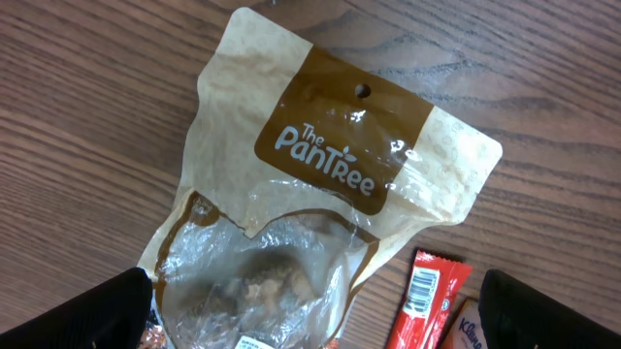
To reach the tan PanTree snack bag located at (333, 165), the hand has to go right.
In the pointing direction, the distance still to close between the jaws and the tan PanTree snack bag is 69 mm.
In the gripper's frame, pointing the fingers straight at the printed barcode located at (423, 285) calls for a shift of 68 mm right and 71 mm down.
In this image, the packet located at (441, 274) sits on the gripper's right.
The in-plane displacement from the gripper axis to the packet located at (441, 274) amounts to 78 mm right and 64 mm down.
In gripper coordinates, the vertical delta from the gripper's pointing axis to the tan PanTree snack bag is 9 mm up.
